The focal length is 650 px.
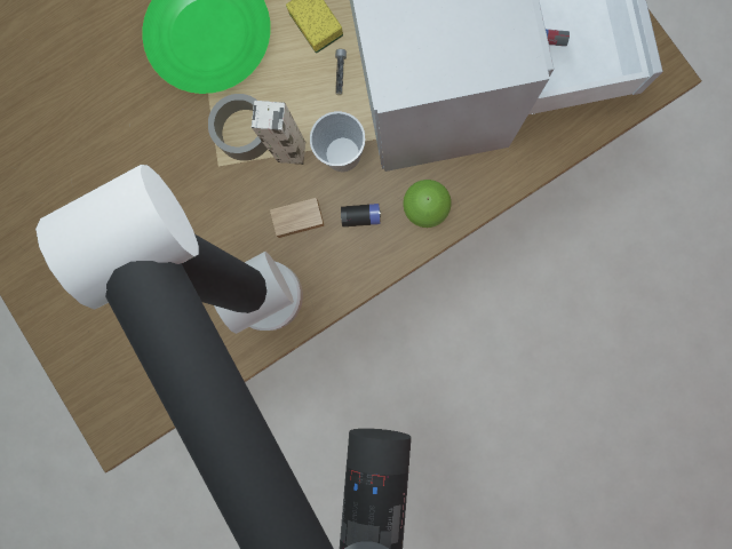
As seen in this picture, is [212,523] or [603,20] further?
[212,523]

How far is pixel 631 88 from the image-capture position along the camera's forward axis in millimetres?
914

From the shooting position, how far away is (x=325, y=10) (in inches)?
41.40

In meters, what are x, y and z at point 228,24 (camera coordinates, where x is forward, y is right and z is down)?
(1.089, -0.230, -0.417)

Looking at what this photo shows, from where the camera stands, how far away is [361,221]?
1.026m

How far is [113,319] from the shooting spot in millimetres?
1065

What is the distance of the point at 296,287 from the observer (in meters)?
1.017

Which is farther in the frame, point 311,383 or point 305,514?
point 311,383

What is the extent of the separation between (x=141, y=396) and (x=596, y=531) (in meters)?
1.267

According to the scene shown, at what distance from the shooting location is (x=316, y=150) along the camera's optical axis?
3.254 ft

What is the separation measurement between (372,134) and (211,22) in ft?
1.091

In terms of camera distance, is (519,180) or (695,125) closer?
(519,180)

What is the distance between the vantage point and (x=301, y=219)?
3.400ft

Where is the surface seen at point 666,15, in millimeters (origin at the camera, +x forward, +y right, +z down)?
(1810, 833, -719)

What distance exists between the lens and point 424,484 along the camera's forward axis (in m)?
1.748

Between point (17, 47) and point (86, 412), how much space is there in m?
0.628

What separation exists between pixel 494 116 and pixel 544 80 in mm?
111
